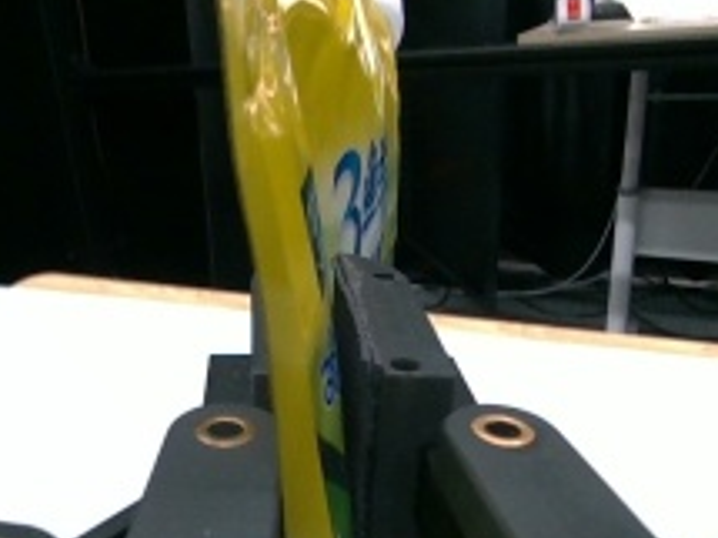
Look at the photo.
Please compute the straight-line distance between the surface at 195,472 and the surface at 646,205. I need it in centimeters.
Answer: approximately 170.8cm
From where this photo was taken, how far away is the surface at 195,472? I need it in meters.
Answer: approximately 0.064m
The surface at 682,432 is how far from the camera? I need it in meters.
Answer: approximately 0.358m
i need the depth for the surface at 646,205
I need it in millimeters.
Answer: approximately 1650mm
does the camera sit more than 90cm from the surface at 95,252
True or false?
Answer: true
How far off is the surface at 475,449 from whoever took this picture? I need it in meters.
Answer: approximately 0.070m
